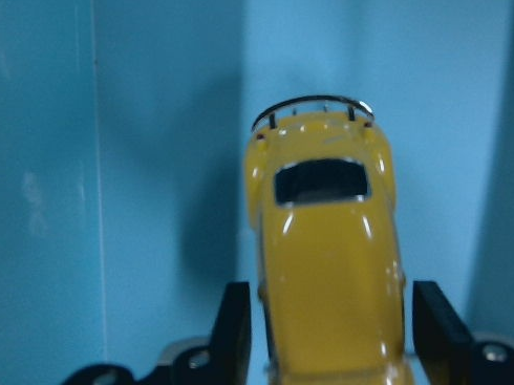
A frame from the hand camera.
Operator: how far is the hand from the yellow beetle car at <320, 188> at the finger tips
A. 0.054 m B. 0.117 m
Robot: A.
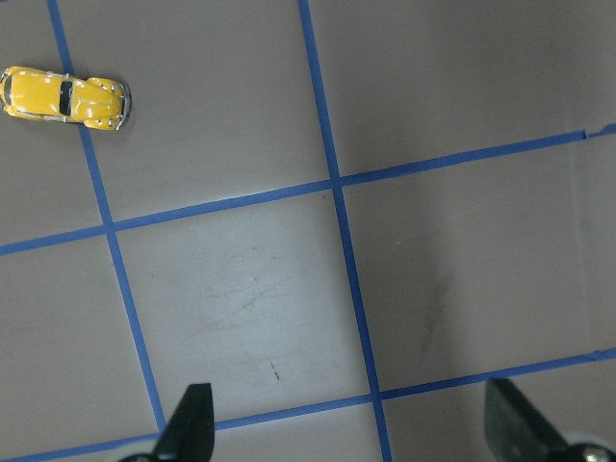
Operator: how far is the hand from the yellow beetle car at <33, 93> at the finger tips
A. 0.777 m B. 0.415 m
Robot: B.
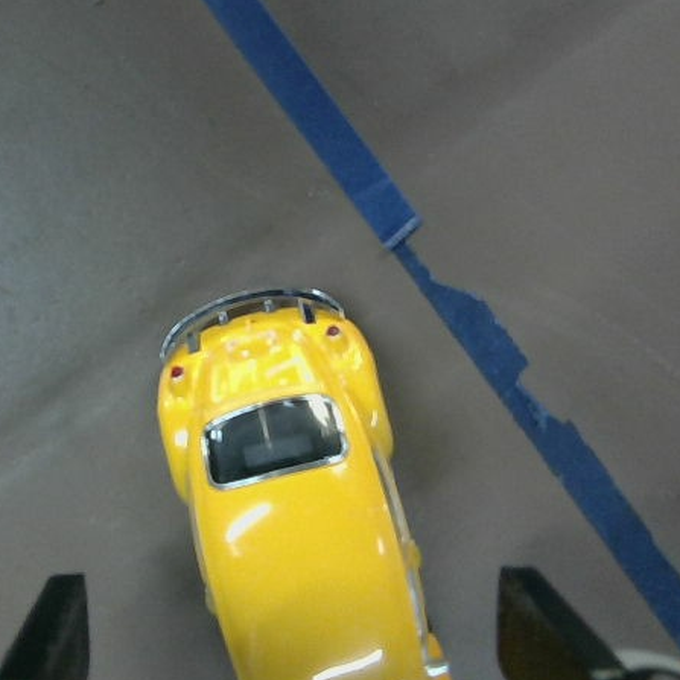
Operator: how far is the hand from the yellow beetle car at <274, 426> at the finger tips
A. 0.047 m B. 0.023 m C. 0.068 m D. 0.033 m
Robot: A.
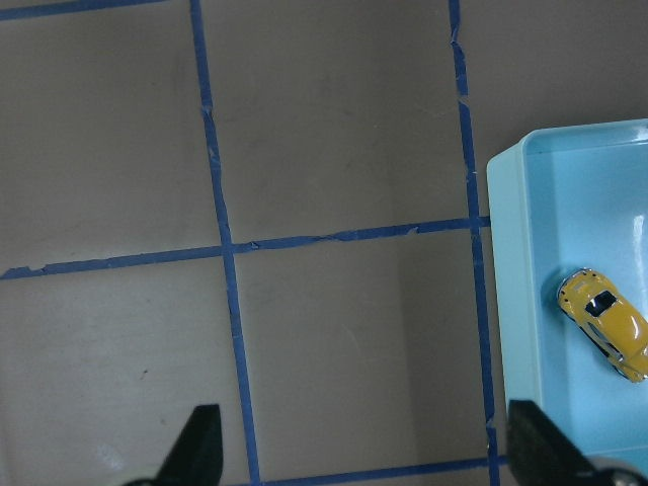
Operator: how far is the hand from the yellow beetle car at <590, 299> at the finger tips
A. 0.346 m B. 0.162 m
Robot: A.
